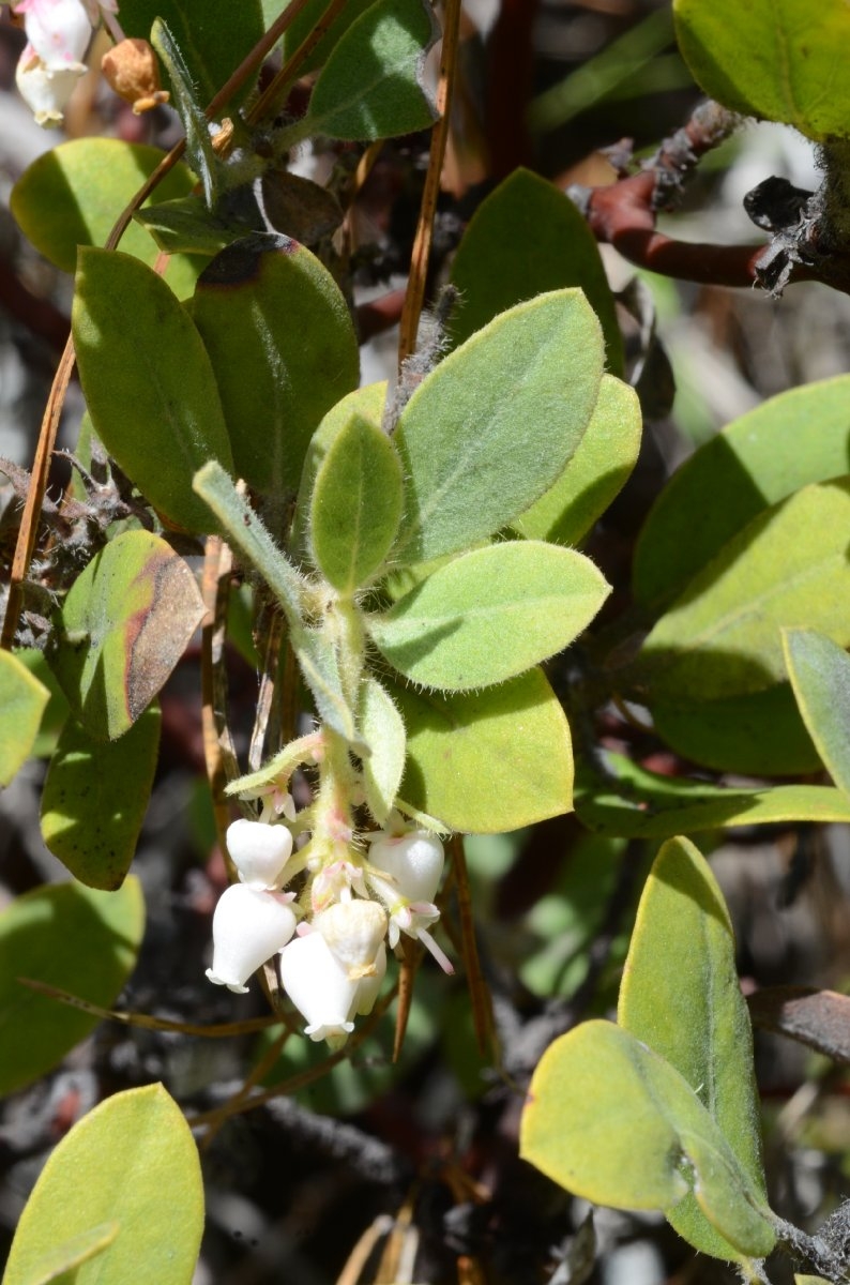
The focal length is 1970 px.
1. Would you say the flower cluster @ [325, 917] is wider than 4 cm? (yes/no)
No
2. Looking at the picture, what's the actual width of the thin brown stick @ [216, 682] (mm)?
2 mm
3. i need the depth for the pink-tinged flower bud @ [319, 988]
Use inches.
5.3 in
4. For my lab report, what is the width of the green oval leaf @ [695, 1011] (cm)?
0.9 cm
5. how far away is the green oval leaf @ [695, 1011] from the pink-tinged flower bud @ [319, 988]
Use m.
0.028 m
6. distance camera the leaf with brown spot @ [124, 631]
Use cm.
14.1 cm
